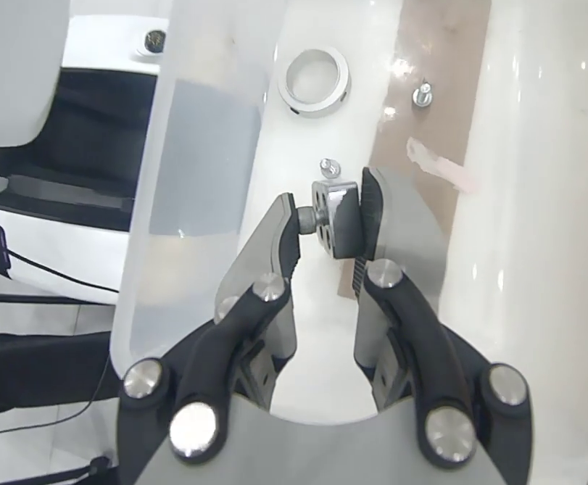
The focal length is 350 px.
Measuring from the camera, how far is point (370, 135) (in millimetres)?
223

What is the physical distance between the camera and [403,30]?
0.711ft

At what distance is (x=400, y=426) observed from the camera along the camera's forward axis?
0.063m

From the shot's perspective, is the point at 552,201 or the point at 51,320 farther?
the point at 51,320

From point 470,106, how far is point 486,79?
0.021 metres

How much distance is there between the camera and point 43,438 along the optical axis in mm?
1185

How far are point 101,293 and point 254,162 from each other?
0.611m

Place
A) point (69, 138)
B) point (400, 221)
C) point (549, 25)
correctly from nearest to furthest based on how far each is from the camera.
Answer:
point (400, 221) → point (549, 25) → point (69, 138)

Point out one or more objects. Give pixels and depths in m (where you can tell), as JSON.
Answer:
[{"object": "small metal block", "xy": [336, 214], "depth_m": 0.121}, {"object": "metal ring", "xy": [314, 83]}, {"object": "clear plastic bin", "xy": [568, 191]}, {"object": "small screw", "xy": [423, 94], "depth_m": 0.205}, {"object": "small bolt", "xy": [328, 165], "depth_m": 0.226}]

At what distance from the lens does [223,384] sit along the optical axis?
0.071 m

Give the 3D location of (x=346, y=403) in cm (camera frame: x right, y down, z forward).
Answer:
(3.5, 10.1, 23.0)

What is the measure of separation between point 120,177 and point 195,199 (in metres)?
0.591

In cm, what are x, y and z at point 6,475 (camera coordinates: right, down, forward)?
(-97.6, 79.6, 121.9)

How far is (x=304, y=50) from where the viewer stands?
0.222 m

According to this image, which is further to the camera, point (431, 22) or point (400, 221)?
point (431, 22)

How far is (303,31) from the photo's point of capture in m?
0.233

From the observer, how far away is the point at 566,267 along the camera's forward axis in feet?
0.651
